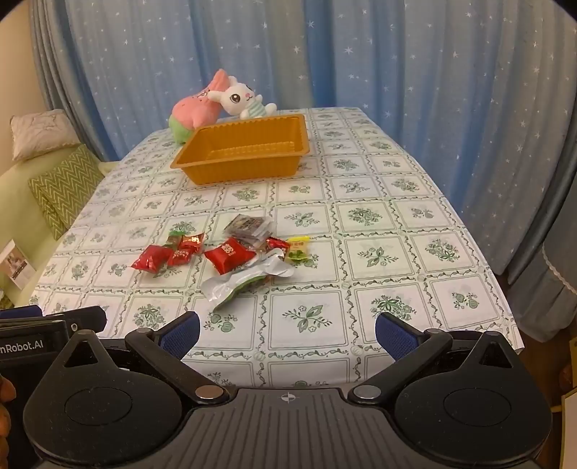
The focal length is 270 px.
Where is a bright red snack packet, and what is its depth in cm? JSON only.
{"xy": [155, 256], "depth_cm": 35.5}
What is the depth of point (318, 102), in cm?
90.8
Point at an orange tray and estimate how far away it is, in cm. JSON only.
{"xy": [239, 147], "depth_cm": 63.8}
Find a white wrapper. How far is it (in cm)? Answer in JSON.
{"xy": [219, 289], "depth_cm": 32.9}
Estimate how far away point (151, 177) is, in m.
0.592
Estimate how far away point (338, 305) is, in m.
0.306
